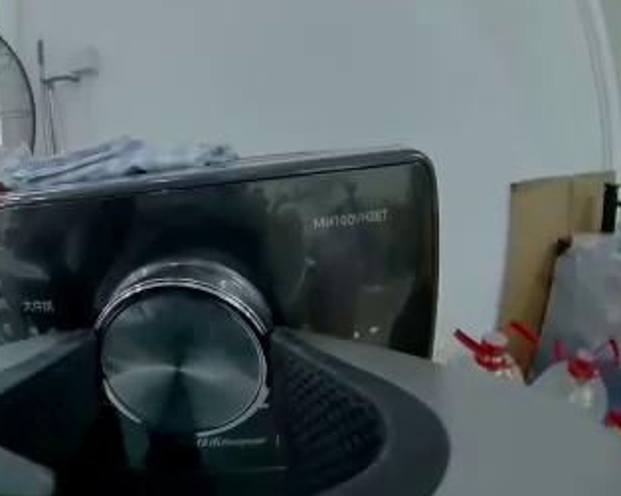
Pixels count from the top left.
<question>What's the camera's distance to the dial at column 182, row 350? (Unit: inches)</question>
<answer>Maybe 3.5 inches.</answer>
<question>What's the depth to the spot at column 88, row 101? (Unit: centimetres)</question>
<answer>Roughly 65.0 centimetres from the viewpoint.</answer>
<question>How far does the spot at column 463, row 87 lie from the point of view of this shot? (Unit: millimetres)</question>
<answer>Depth: 893 millimetres.</answer>
